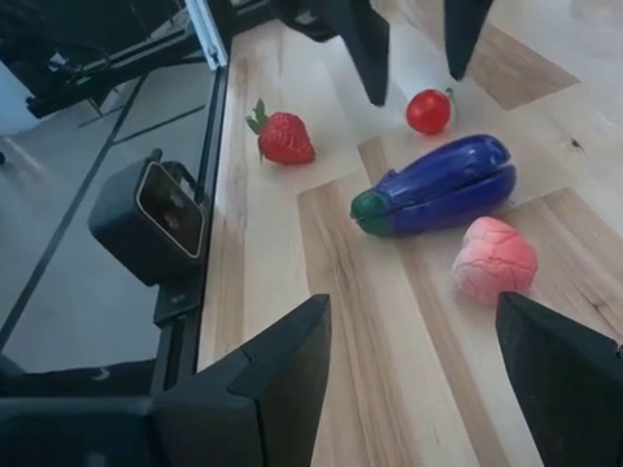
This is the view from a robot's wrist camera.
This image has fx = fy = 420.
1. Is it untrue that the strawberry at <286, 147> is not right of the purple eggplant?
No
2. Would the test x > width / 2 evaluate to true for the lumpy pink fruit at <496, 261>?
Yes
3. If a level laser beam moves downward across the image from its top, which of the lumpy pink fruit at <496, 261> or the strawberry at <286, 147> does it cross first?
The strawberry
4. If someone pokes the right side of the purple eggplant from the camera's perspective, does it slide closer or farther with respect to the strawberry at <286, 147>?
Closer
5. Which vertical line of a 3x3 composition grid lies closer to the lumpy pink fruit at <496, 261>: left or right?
Right
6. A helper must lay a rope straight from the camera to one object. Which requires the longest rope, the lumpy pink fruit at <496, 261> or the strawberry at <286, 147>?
The strawberry
